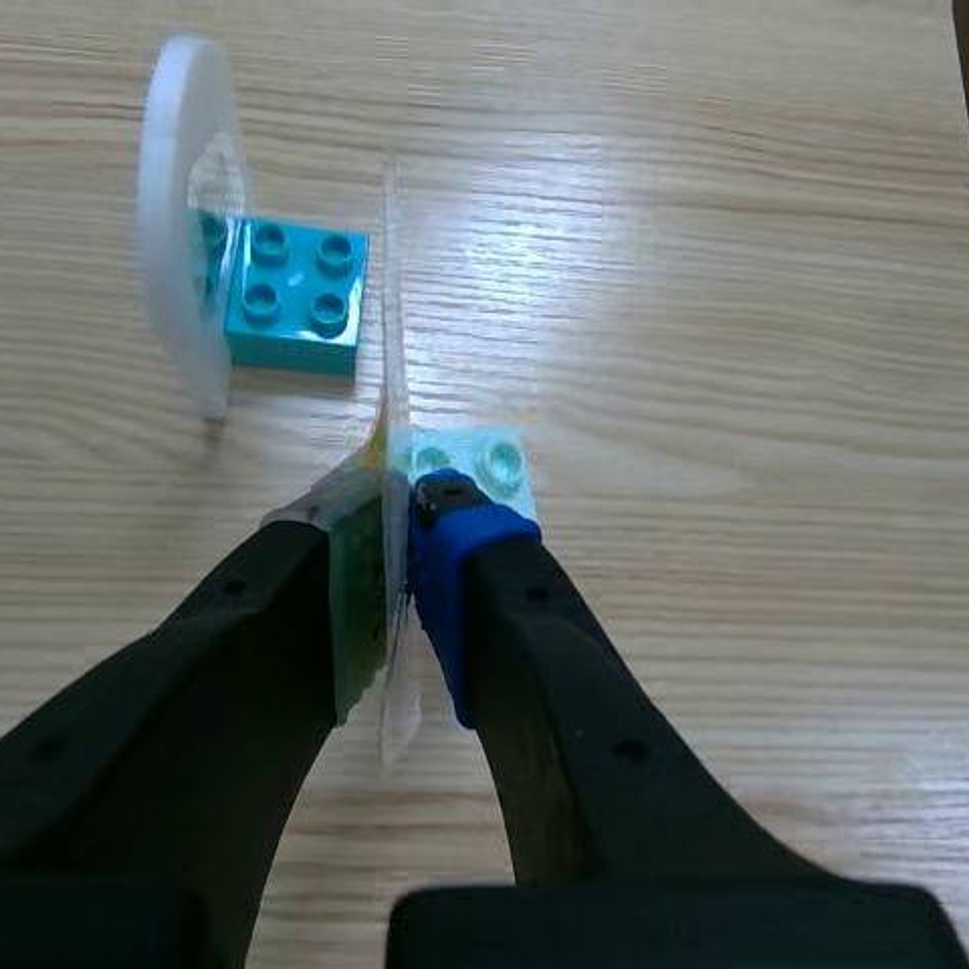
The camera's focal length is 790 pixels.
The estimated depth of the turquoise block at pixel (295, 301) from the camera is 8 in.
